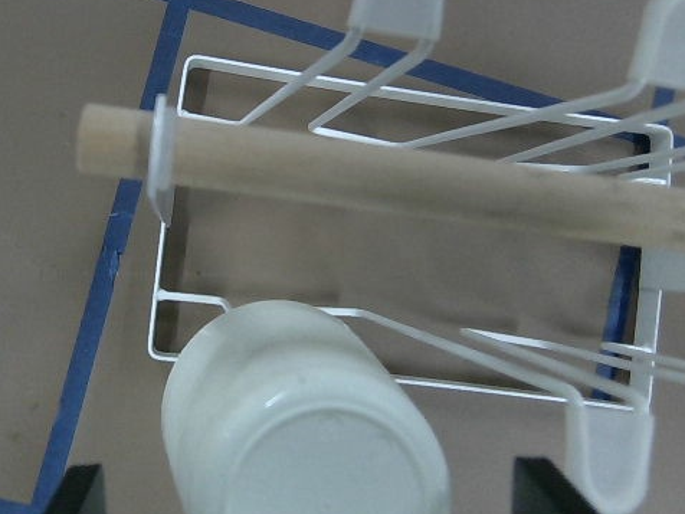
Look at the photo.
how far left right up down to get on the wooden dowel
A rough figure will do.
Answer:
Jog 1 cm to the left and 7 cm up.
